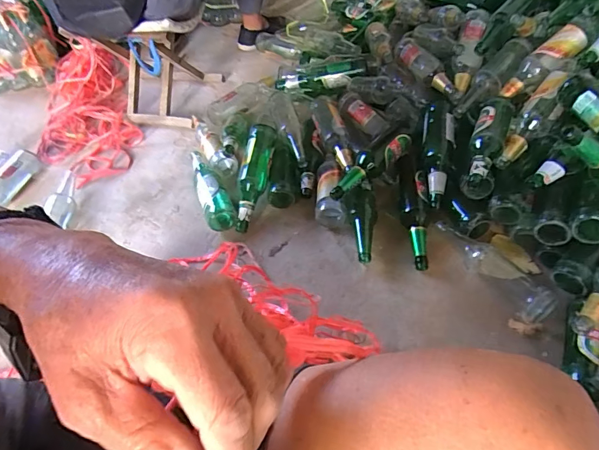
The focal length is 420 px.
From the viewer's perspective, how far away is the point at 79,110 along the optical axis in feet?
4.279

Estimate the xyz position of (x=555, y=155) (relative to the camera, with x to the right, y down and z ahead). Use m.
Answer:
(0.500, -0.136, 0.795)

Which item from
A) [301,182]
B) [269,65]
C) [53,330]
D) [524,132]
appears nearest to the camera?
[53,330]

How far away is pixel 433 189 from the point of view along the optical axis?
917 millimetres

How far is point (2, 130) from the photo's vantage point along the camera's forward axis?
4.590 ft

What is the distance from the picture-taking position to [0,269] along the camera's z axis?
21.9 cm

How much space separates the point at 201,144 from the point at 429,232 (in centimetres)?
64.6

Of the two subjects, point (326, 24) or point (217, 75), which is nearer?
point (217, 75)

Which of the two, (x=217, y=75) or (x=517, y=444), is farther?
(x=217, y=75)

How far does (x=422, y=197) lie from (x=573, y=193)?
0.946 feet

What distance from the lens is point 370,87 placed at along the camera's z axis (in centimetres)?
109.7

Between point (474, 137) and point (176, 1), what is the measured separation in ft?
2.649

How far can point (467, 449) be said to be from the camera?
8.05 inches

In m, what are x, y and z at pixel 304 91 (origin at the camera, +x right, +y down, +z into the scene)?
(0.019, -0.399, 1.255)

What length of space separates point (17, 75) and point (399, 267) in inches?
57.16

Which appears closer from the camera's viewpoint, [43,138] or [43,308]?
[43,308]

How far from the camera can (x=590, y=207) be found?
28.35 inches

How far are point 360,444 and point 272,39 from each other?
4.937ft

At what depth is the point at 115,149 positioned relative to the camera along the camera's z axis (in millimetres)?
1240

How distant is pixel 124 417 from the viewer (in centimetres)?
18.4

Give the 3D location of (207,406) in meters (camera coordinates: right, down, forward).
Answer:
(-0.035, 0.070, 0.170)

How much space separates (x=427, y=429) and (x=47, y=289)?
19.5 centimetres

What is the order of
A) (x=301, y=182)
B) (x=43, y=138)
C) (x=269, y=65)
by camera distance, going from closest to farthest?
(x=301, y=182) < (x=43, y=138) < (x=269, y=65)
